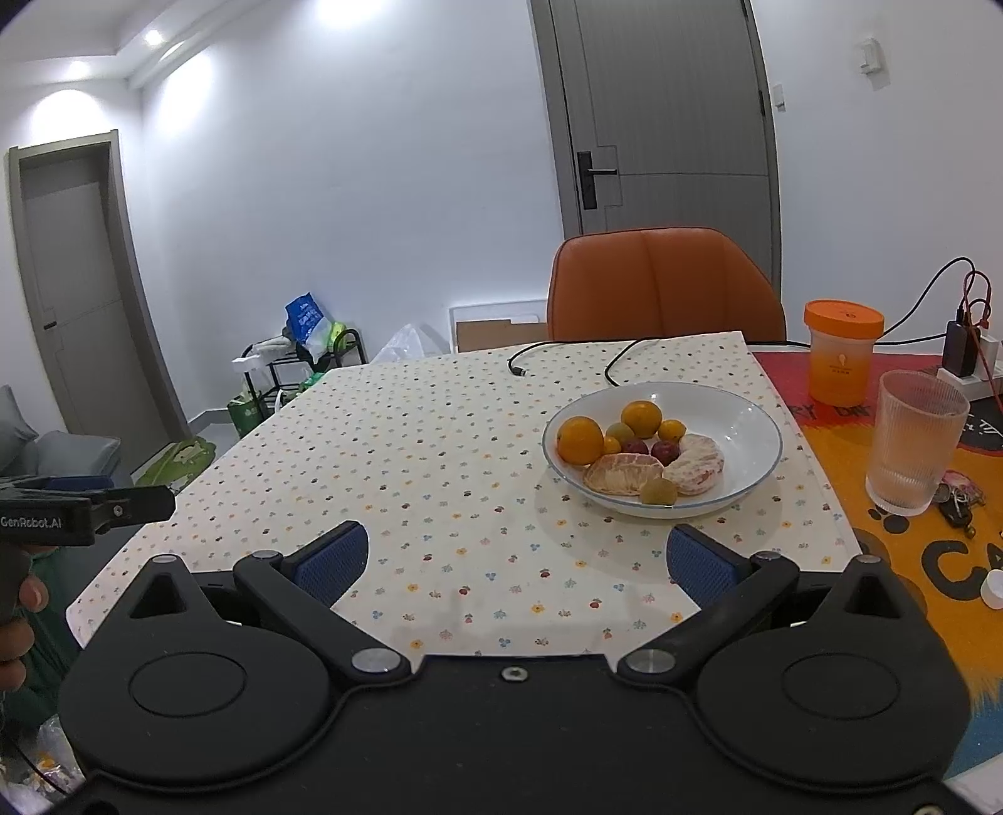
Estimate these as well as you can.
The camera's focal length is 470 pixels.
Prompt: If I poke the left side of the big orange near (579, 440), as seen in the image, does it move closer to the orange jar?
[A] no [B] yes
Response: [B]

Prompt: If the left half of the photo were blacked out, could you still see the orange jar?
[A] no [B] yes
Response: [B]

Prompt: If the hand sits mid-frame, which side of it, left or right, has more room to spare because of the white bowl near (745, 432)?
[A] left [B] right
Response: [A]

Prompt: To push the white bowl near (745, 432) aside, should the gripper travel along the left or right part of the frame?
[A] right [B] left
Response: [A]

